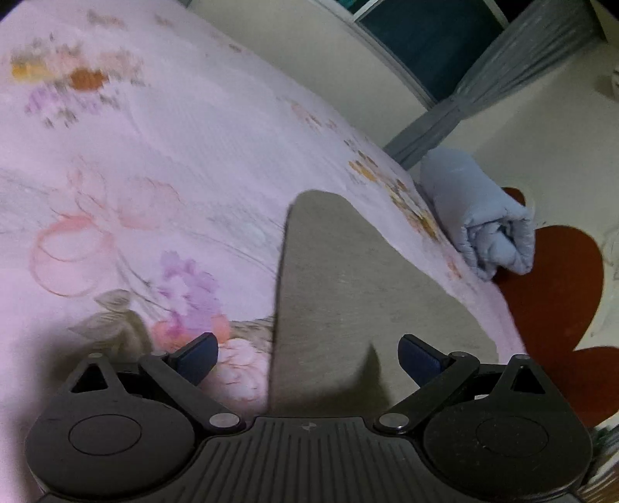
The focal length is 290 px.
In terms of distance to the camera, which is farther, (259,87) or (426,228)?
(426,228)

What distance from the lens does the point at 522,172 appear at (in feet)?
4.44

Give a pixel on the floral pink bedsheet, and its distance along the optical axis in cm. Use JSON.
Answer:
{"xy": [174, 155], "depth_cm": 22.2}

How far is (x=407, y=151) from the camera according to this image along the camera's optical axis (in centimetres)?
165.3

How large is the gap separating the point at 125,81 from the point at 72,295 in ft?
0.96

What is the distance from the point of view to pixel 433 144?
5.289 feet

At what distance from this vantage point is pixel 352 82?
1.43 meters

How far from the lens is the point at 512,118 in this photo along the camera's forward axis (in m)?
1.52

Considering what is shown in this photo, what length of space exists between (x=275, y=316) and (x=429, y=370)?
10.5 centimetres

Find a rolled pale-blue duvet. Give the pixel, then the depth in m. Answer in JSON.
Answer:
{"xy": [480, 224], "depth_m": 0.908}

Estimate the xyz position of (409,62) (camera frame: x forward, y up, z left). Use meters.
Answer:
(1.367, 1.269, -0.617)

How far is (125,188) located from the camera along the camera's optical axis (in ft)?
0.53

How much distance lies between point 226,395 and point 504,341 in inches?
38.72

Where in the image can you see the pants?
(348, 286)

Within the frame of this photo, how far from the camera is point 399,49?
1.30 meters

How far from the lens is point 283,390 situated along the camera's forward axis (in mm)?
149

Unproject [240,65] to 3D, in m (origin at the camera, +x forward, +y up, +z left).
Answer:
(0.581, 0.512, 0.174)

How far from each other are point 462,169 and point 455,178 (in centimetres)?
7.1

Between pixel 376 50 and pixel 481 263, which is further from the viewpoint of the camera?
pixel 376 50

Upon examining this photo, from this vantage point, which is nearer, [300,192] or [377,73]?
[300,192]
